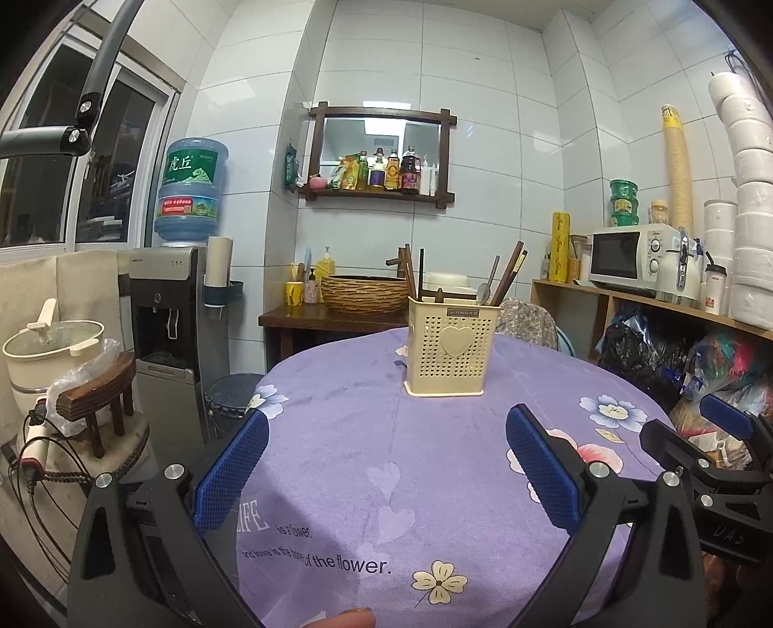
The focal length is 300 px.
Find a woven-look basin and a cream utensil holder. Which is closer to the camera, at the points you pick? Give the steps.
Woven-look basin: pixel (344, 293), depth: about 108.3 cm
Cream utensil holder: pixel (449, 336), depth: about 45.4 cm
Depths: 45.4 < 108.3
Closer to the camera: cream utensil holder
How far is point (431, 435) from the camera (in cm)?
36.0
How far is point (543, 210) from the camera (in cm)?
143.7
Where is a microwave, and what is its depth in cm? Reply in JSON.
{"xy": [626, 256], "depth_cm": 86.3}
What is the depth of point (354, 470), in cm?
28.3
